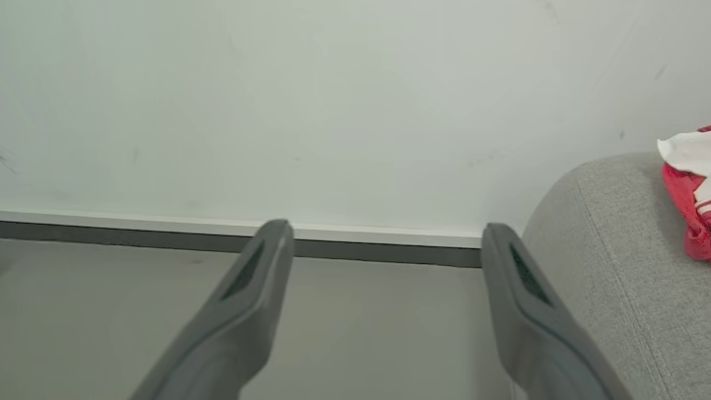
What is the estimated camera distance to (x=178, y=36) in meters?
0.708

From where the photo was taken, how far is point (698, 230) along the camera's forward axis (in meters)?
0.284

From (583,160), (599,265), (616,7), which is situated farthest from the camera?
(583,160)

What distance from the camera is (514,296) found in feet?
0.275

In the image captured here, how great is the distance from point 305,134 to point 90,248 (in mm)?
505

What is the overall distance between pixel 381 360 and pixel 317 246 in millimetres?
256

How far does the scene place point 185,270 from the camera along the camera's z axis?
2.863 ft

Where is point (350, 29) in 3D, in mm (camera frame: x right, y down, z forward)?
(-8, -234, 656)

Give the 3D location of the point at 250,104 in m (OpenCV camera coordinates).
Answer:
(-0.160, -0.146, 0.743)

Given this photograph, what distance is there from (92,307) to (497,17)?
2.508 ft

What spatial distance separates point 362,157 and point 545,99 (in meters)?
0.285

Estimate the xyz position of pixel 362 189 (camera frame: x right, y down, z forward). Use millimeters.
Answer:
(10, -18, 786)

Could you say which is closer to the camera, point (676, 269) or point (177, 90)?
point (676, 269)

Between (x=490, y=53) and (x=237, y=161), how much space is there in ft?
1.412

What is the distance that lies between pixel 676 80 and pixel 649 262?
431 mm

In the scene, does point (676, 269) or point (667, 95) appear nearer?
point (676, 269)

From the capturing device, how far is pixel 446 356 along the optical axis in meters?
0.671

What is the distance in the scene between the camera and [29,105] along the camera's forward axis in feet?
2.676

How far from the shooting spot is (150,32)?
0.711 meters

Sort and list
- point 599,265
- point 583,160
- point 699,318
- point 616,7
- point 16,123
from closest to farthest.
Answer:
point 699,318 < point 599,265 < point 616,7 < point 583,160 < point 16,123

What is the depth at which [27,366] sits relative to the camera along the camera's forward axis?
2.316 ft

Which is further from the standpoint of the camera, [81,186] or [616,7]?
[81,186]

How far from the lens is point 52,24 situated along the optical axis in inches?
28.83
